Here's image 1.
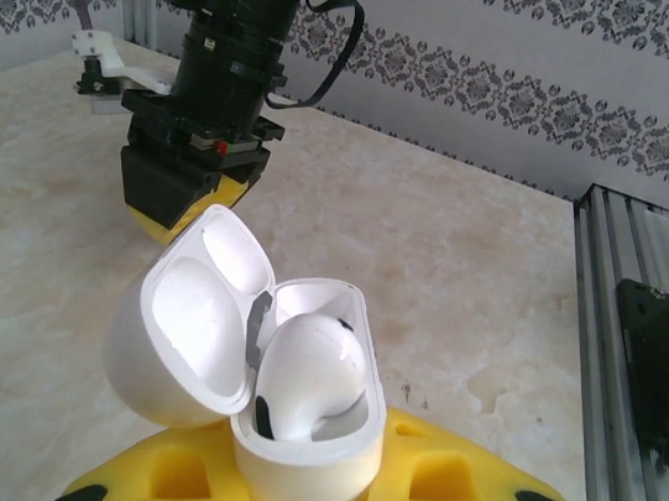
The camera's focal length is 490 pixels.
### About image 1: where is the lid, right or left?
left

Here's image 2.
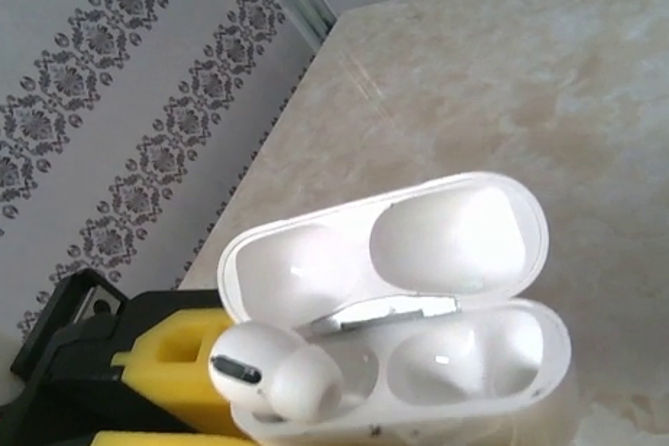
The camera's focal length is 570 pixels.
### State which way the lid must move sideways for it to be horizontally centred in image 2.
left

